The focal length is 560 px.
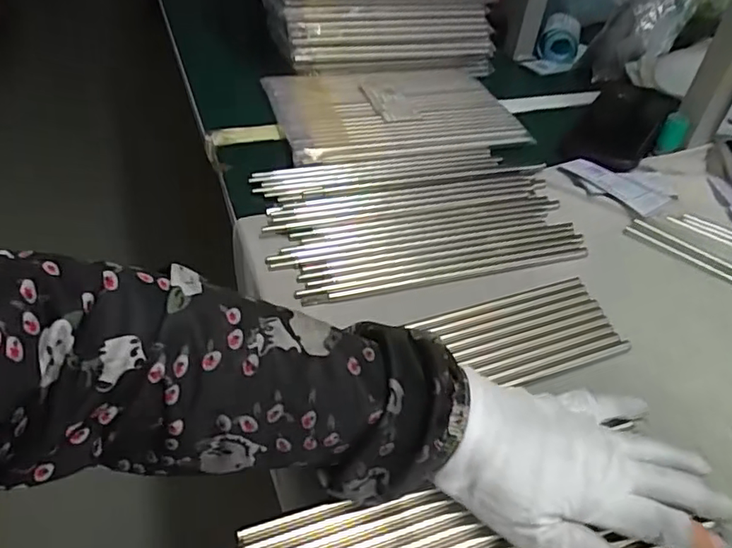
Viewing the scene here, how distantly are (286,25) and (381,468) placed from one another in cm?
51.9

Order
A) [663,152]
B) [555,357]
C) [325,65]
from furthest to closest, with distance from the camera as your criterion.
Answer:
[325,65]
[663,152]
[555,357]

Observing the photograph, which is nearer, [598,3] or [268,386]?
[268,386]

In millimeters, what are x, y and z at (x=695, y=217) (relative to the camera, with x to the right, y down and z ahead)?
(305, -52, 516)

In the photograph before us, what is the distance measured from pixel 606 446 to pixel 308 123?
396mm

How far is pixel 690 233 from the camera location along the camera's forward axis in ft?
1.626

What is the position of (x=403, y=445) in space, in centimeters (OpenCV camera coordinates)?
(1.8, 8.1, 26.2)

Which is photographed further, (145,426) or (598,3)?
(598,3)

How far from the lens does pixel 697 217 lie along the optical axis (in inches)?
20.34

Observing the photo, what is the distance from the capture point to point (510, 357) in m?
0.372

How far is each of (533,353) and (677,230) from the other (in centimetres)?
22.3

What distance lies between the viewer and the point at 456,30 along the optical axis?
2.254 ft

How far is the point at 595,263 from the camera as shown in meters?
0.456

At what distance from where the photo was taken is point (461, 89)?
2.175 ft

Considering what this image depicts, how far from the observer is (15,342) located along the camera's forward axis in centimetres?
20.1

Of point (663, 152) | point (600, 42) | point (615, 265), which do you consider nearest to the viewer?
point (615, 265)

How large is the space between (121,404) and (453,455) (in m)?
0.151

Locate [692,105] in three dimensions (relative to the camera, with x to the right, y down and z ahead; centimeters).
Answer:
(31.4, -16.2, 53.6)

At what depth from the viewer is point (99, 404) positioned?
0.228 m

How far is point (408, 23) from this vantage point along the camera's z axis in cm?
67.2

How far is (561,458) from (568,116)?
1.622 ft

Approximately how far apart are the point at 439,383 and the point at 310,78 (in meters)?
0.498

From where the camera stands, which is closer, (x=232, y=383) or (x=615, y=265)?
(x=232, y=383)
